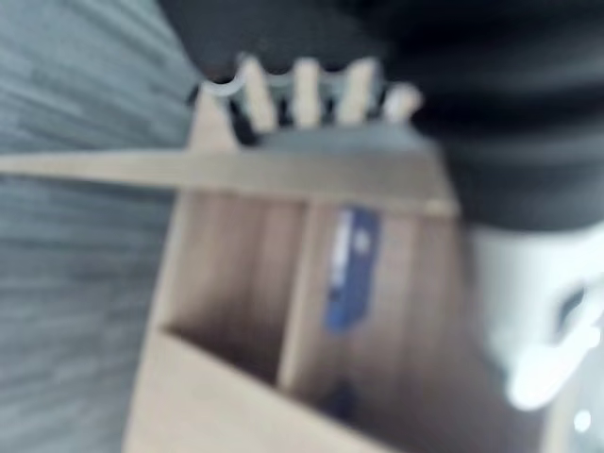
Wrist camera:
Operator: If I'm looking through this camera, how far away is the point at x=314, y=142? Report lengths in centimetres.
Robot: 20.6 centimetres.
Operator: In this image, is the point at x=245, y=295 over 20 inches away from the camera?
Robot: Yes.
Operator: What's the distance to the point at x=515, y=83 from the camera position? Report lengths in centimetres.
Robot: 6.2 centimetres.
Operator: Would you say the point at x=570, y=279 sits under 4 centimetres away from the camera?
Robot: No.
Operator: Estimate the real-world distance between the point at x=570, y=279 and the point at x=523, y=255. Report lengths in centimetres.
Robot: 2.1 centimetres.
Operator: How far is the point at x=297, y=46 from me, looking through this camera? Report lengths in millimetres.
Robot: 96 millimetres.
